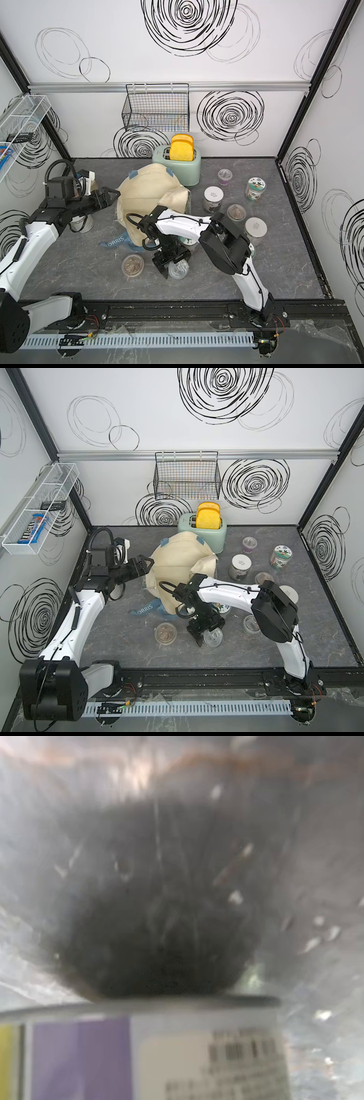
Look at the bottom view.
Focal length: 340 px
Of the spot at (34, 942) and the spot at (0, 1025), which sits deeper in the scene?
For the spot at (34, 942) versus the spot at (0, 1025), the deeper object is the spot at (34, 942).

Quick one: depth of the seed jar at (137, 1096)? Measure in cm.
In camera coordinates, the seed jar at (137, 1096) has a depth of 5.6 cm.

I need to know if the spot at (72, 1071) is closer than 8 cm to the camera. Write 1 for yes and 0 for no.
1

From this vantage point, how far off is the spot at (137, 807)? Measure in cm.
The range from the camera to the spot at (137, 807) is 6.5 cm.

